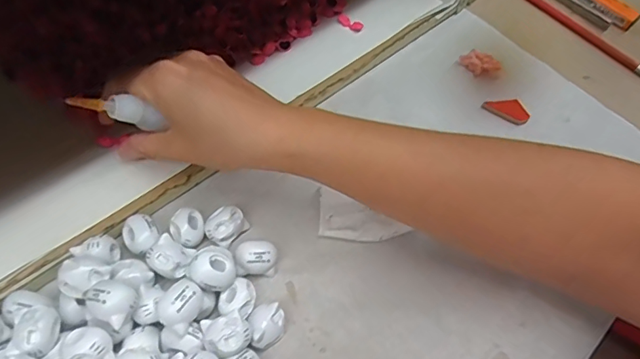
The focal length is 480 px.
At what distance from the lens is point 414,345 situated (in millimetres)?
287

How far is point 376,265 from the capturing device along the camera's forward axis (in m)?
0.313

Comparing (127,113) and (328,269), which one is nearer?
(127,113)

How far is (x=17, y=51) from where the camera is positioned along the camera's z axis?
34.7cm

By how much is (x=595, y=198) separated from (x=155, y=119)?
0.242m

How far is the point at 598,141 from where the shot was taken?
0.405m

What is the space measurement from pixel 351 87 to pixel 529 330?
225mm

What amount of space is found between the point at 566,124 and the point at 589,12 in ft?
0.489

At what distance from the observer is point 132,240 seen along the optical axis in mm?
293

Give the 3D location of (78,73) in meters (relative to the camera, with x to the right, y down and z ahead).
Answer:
(-0.166, -0.073, 0.333)

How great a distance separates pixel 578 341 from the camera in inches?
11.35

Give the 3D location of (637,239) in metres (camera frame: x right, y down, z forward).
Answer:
(0.156, 0.029, 0.237)

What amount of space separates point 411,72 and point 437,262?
17.6 centimetres

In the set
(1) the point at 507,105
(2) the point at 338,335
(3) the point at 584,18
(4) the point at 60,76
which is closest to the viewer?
(2) the point at 338,335

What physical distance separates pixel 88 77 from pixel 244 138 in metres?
0.141

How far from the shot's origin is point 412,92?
40.6 cm

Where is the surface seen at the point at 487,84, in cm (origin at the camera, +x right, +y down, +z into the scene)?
(14.4, -8.2, 41.4)

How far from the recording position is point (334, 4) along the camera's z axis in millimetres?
418

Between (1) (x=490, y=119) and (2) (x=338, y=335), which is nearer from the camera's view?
(2) (x=338, y=335)

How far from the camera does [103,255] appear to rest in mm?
277

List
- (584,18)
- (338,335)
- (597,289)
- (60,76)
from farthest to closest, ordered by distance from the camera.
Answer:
1. (584,18)
2. (60,76)
3. (338,335)
4. (597,289)

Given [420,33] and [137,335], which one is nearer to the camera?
[137,335]

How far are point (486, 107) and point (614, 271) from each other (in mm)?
186
